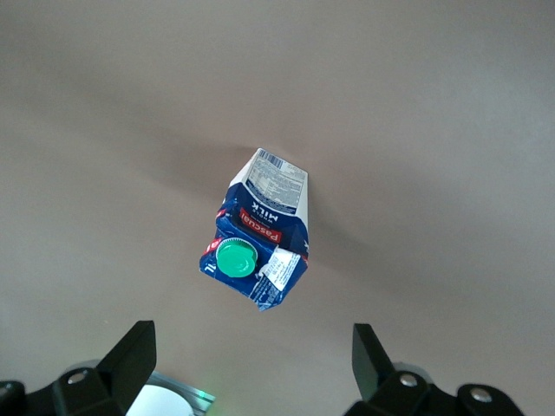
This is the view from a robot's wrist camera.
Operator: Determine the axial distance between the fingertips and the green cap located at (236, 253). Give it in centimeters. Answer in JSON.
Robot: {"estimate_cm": 9.8}
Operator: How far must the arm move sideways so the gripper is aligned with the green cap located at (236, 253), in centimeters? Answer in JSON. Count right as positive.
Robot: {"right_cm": -2.2}
